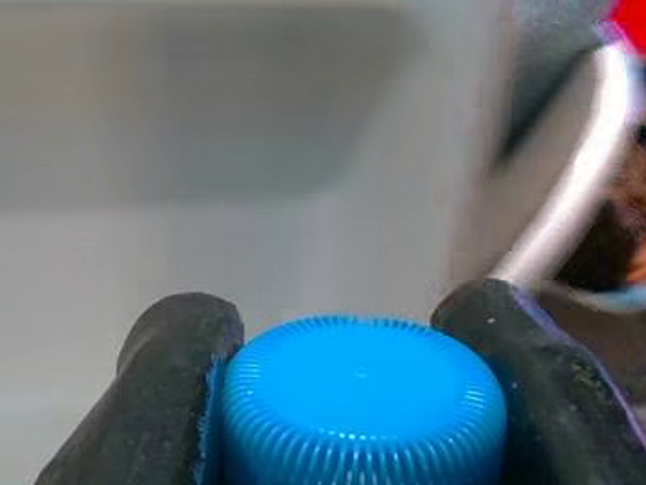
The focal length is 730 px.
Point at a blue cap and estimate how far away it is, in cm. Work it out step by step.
Location: (363, 440)
Edge pixels: (225, 455), (501, 455)
Size in the image = 501 − 225 = 276 px
Physical size ≈ 2.7 cm
Depth = focal length × physical size / size in the image = 730 × 2.7 / 276 = 7.1 cm
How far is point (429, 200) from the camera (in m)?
0.229
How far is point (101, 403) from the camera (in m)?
0.072
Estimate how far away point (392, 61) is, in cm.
21.1
